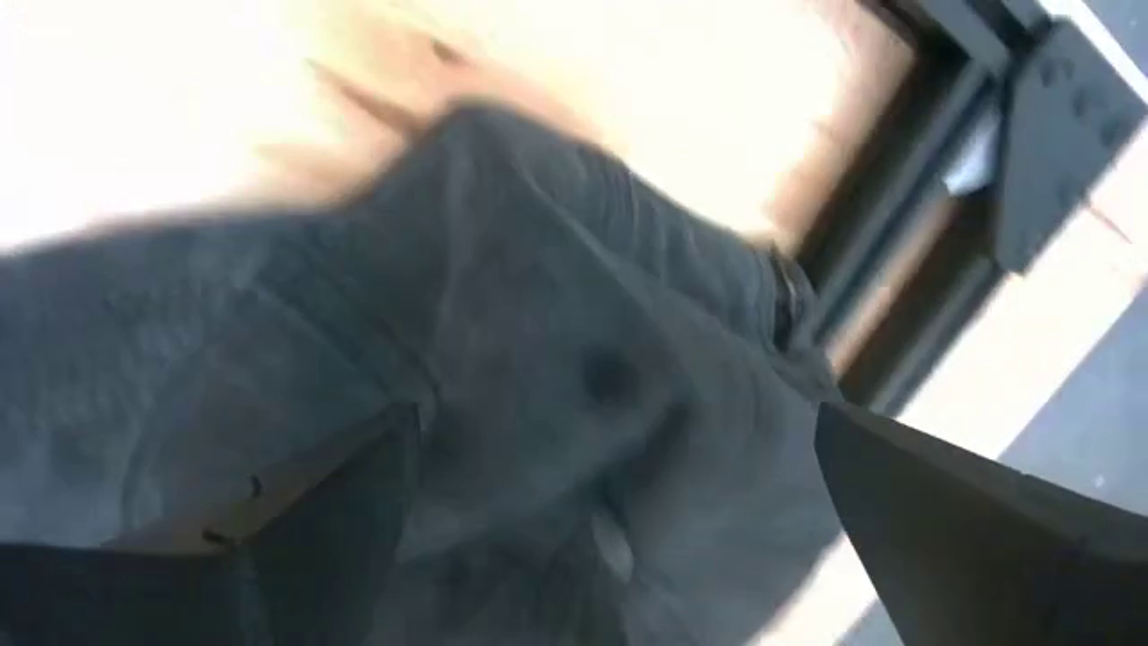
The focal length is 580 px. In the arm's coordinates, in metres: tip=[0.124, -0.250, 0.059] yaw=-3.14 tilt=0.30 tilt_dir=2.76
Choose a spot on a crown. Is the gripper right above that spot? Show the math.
Crown: pixel (614, 422)
Going straight down, the gripper lands at: (545, 292)
Error right in the image ≈ 0.019 m
Error up in the image ≈ -0.043 m
Image right, in the arm's axes = (cos(yaw), sin(yaw)) = (cos(-3.14), sin(-3.14)) = (-1.000, -0.002)
Image up, in the arm's axes = (-sin(yaw), cos(yaw)) = (0.002, -1.000)
Move = error right * image right + error up * image up = 0.019 * (-1.000, -0.002) + (-0.043) * (0.002, -1.000) = (-0.019, 0.043) m
New position = tip + move = (0.124, -0.250) + (-0.019, 0.043) = (0.105, -0.207) m
Distance to move = sqrt((-0.019)^2 + 0.043^2) = 0.047 m
Lined up (within 0.02 m)? 0.047 >= 0.02, so no
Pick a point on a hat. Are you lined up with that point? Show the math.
Hat: pixel (540, 341)
Going straight down, the gripper lands at: (545, 292)
Error right in the image ≈ -0.002 m
Error up in the image ≈ -0.015 m
Image right, in the arm's axes = (cos(yaw), sin(yaw)) = (cos(-3.14), sin(-3.14)) = (-1.000, -0.002)
Image up, in the arm's axes = (-sin(yaw), cos(yaw)) = (0.002, -1.000)
Move = error right * image right + error up * image up = -0.002 * (-1.000, -0.002) + (-0.015) * (0.002, -1.000) = (0.002, 0.015) m
New position = tip + move = (0.124, -0.250) + (0.002, 0.015) = (0.126, -0.235) m
Distance to move = sqrt(0.002^2 + 0.015^2) = 0.015 m
Lined up (within 0.02 m)? 0.015 < 0.02, so yes
